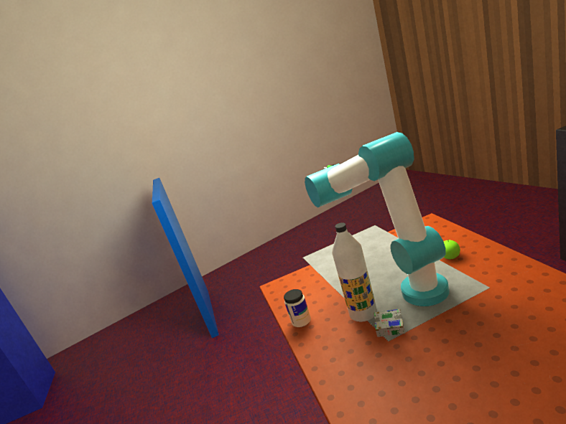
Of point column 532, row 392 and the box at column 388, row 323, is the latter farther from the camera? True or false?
True
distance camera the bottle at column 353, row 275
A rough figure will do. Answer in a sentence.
Judging by eye, the bottle at column 353, row 275 is 115 cm from the camera.
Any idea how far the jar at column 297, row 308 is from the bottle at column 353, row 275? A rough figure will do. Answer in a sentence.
Between the jar at column 297, row 308 and the bottle at column 353, row 275, the distance is 22 cm.
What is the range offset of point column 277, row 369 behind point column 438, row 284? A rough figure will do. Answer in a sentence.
The depth of point column 277, row 369 exceeds that of point column 438, row 284 by 112 cm.
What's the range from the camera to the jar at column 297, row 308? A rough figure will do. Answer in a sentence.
The camera is separated from the jar at column 297, row 308 by 123 cm.
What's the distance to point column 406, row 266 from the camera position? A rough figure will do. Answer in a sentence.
From the viewpoint of this photo, point column 406, row 266 is 117 cm away.
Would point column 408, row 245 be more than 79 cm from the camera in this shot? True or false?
True
